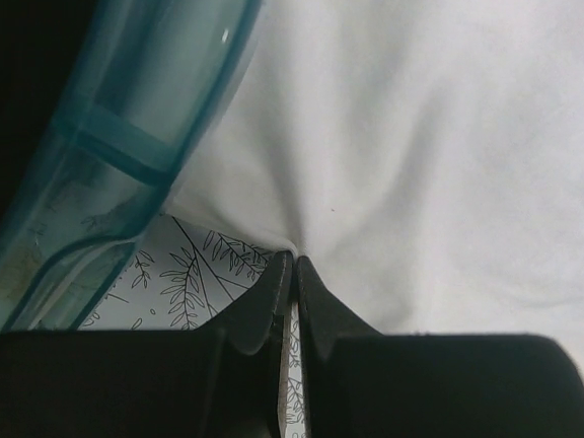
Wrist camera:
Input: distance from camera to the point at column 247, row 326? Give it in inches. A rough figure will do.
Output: Approximately 3 inches.
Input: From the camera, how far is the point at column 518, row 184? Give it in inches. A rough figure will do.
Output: Approximately 6 inches.
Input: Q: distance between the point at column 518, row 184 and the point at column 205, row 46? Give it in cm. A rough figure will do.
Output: Approximately 12 centimeters.
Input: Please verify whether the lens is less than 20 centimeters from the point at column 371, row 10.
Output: Yep.
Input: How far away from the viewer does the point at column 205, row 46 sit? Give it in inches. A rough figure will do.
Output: Approximately 5 inches.
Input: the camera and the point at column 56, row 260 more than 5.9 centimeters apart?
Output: Yep.
